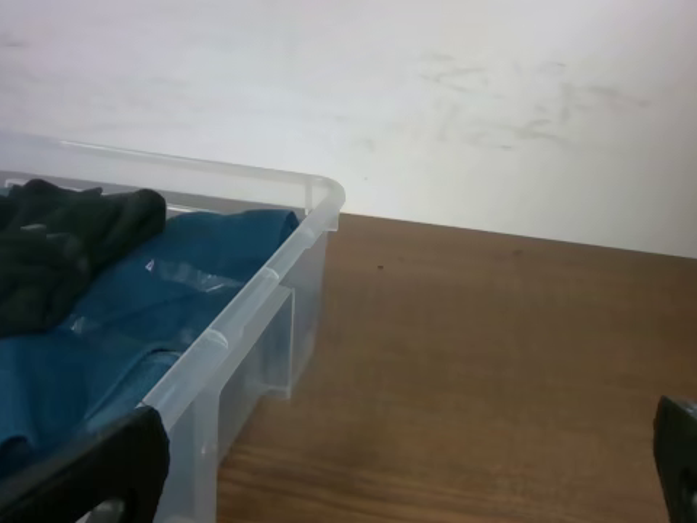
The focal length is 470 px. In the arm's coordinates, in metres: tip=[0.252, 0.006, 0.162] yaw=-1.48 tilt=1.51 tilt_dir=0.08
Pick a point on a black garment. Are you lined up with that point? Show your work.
Black garment: at (22, 244)
Going straight down, the gripper lands: below the picture
Error right in the picture ~ -0.192 m
Error up in the picture ~ 0.154 m
Picture right, in the arm's axes = (cos(yaw), sin(yaw)) = (cos(-1.48), sin(-1.48)) = (0.091, -0.996)
Picture up, in the arm's axes = (-sin(yaw), cos(yaw)) = (0.996, 0.091)
Move = error right * picture right + error up * picture up = -0.192 * (0.091, -0.996) + 0.154 * (0.996, 0.091) = (0.136, 0.205) m
Goal = tip + move = (0.252, 0.006) + (0.136, 0.205) = (0.388, 0.211) m
Distance to move = sqrt(0.136**2 + 0.205**2) = 0.246 m
Lined up (within 0.02 m)? 0.246 >= 0.02, so no
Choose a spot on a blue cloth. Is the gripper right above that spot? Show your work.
Blue cloth: at (57, 379)
Going straight down, the gripper lands: below the picture
Error right in the picture ~ -0.140 m
Error up in the picture ~ 0.088 m
Picture right, in the arm's axes = (cos(yaw), sin(yaw)) = (cos(-1.48), sin(-1.48)) = (0.091, -0.996)
Picture up, in the arm's axes = (-sin(yaw), cos(yaw)) = (0.996, 0.091)
Move = error right * picture right + error up * picture up = -0.140 * (0.091, -0.996) + 0.088 * (0.996, 0.091) = (0.075, 0.147) m
Goal = tip + move = (0.252, 0.006) + (0.075, 0.147) = (0.327, 0.153) m
Distance to move = sqrt(0.075**2 + 0.147**2) = 0.165 m
Lined up (within 0.02 m)? 0.165 >= 0.02, so no
